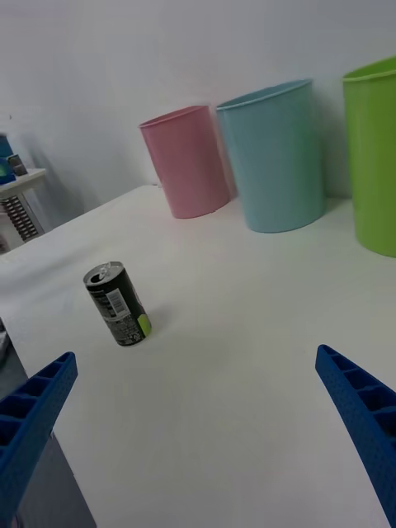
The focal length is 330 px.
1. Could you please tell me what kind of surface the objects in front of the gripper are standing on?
They are standing on a smooth white tabletop.
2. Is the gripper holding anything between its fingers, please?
No, it isn't.
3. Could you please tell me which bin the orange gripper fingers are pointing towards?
The gripper fingers are actually blue, not orange.
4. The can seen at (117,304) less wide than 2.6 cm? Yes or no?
no
